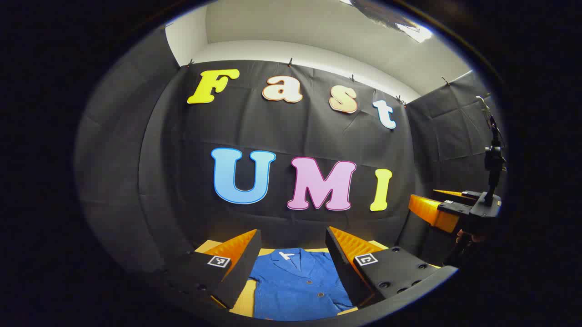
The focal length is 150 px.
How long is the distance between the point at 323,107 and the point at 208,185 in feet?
2.468

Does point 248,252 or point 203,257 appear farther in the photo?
point 248,252

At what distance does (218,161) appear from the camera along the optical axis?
643 millimetres

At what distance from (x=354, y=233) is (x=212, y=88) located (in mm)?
1226

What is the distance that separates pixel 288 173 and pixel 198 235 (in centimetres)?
67.5

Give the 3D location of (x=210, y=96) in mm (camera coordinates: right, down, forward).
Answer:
(-439, -433, 620)

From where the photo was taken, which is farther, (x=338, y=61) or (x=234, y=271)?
(x=338, y=61)

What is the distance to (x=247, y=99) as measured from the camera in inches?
25.85

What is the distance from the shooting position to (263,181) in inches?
25.96

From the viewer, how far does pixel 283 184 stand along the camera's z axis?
2.220 feet

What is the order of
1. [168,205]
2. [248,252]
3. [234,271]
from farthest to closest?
[168,205] > [248,252] > [234,271]

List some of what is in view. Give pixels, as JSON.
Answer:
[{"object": "blue buttoned shirt", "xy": [295, 284]}, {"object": "light wooden table", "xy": [242, 302]}]

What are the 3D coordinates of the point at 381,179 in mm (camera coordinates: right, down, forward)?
(486, 79, 670)

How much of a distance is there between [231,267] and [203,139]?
0.740m

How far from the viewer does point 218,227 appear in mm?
643

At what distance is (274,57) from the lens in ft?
2.376

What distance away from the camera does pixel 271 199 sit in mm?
672

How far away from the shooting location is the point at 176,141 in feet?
2.019
